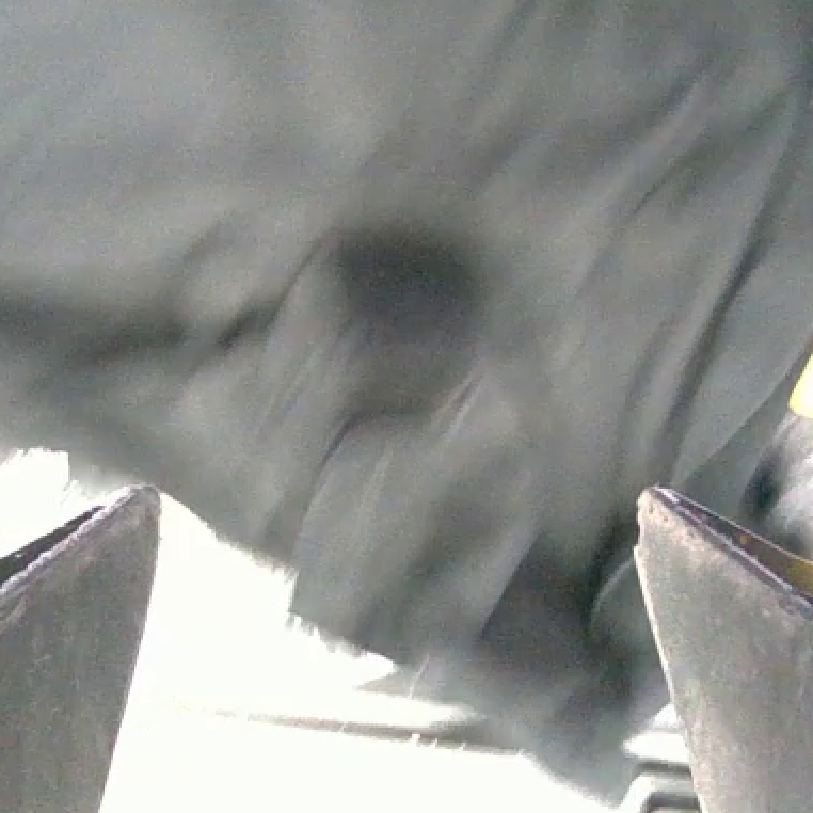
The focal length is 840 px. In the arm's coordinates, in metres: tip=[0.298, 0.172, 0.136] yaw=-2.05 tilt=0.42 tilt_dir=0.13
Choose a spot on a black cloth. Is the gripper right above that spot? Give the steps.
Black cloth: pixel (429, 240)
Going straight down, the gripper lands at: (497, 260)
Gap right in the picture ≈ -0.021 m
Gap up in the picture ≈ 0.005 m
Picture right, in the arm's axes = (cos(yaw), sin(yaw)) = (cos(-2.05), sin(-2.05)) = (-0.461, -0.887)
Picture up, in the arm's axes = (-sin(yaw), cos(yaw)) = (0.887, -0.461)
Move = gap right × picture right + gap up × picture up = -0.021 × (-0.461, -0.887) + 0.005 × (0.887, -0.461) = (0.014, 0.016) m
Target = tip + move = (0.298, 0.172) + (0.014, 0.016) = (0.312, 0.188) m
Length of the move = √(0.014² + 0.016²) = 0.021 m
Lined up (within 0.02 m)? 0.021 ≥ 0.02, so no
